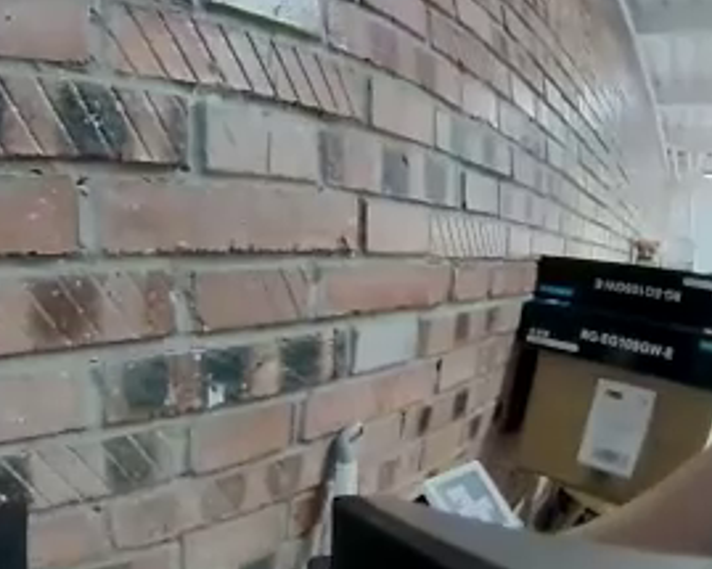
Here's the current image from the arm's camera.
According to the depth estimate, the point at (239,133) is 27.6cm from the camera.
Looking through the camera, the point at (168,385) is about 25.5cm away.
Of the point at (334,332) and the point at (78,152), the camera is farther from the point at (334,332).
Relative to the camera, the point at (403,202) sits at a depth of 43.9cm.
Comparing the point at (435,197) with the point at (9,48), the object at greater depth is the point at (435,197).
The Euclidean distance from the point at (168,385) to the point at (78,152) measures 17.1cm.
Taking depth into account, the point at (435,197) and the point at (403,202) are 6.3cm apart.
